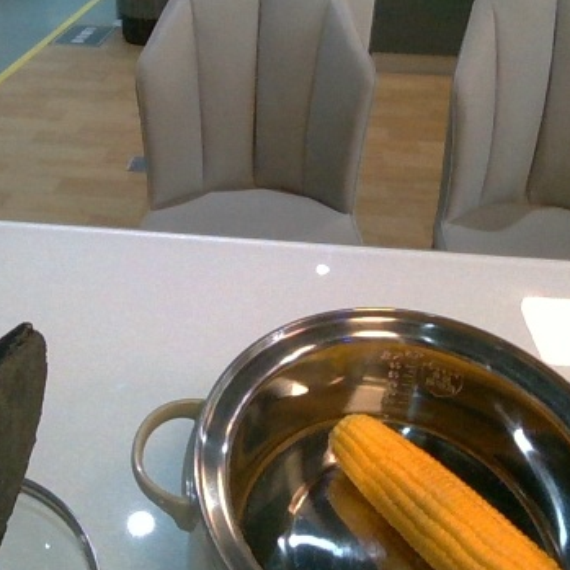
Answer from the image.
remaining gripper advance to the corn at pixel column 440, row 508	17 centimeters
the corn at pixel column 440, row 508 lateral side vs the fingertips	right
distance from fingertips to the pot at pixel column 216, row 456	29 centimeters
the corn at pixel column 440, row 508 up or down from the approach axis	down
